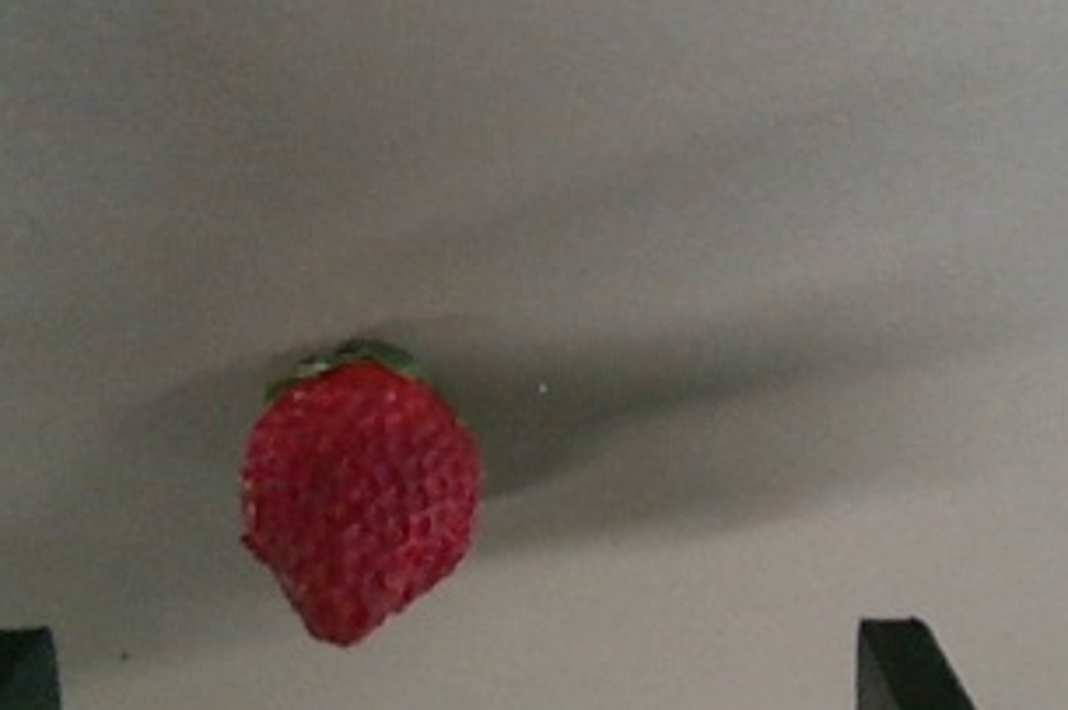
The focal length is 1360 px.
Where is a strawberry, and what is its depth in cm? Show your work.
Pixel: (358, 477)
Opposite edges: (280, 385), (431, 587)
Size in pixels = sqrt((431 - 280)^2 + (587 - 385)^2) = 252 px
True size ≈ 3.2 cm
Depth = focal length * true size / size in pixels = 1360 * 3.2 / 252 = 17.3 cm
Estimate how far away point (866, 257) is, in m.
0.183
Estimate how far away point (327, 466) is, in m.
0.166
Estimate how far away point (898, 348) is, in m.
0.190
